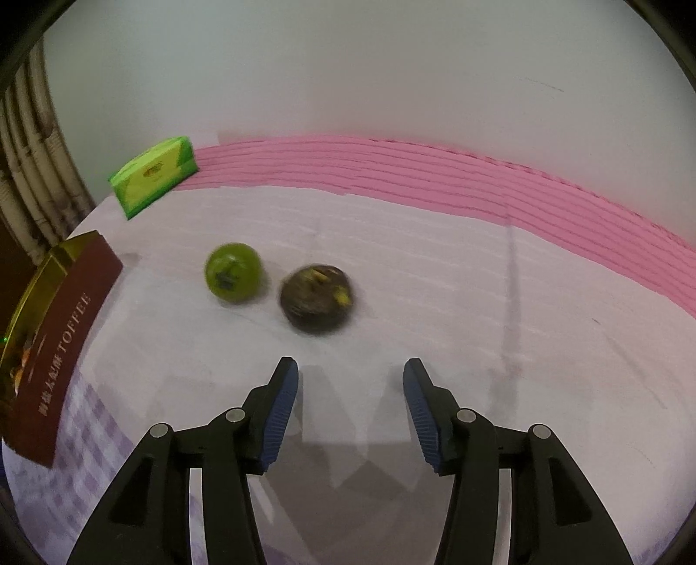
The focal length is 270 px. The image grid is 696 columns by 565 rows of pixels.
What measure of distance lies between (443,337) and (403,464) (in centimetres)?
6.9

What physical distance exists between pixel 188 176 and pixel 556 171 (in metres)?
0.518

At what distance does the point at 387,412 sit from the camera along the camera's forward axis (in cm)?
11.5

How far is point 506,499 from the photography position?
0.078 meters

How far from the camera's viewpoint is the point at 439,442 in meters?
0.068

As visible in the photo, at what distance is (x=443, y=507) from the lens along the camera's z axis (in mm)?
84

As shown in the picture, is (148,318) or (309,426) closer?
(309,426)

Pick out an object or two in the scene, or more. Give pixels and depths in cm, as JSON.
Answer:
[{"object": "dark brown round fruit", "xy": [316, 299], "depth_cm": 13.4}, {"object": "bench", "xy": [435, 270], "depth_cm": 16.7}, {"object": "green fruit", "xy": [234, 273], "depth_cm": 14.4}]

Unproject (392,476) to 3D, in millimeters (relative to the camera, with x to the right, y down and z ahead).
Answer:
(19, 79, 96)

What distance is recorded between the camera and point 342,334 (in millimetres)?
144

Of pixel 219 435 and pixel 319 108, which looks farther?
pixel 319 108

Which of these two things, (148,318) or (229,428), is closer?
(229,428)

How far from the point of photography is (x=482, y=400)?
0.369 feet

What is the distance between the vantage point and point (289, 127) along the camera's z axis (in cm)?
33.9

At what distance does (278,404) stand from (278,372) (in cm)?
2.0

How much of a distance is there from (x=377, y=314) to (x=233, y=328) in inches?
3.41

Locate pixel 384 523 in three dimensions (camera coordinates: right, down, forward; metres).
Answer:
(0.015, 0.097, 0.082)

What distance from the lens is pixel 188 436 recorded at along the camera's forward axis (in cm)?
6.6
